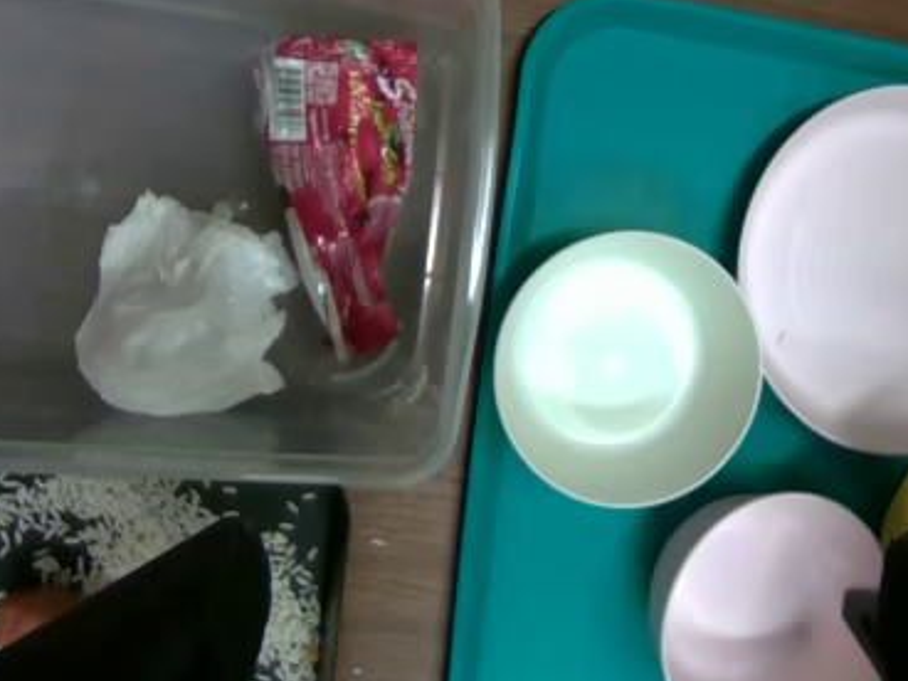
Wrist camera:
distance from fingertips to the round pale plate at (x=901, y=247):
37.3 cm
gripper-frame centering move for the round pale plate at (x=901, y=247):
right: 17.1 cm / down: 9.9 cm
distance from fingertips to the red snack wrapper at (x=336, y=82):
28.8 cm
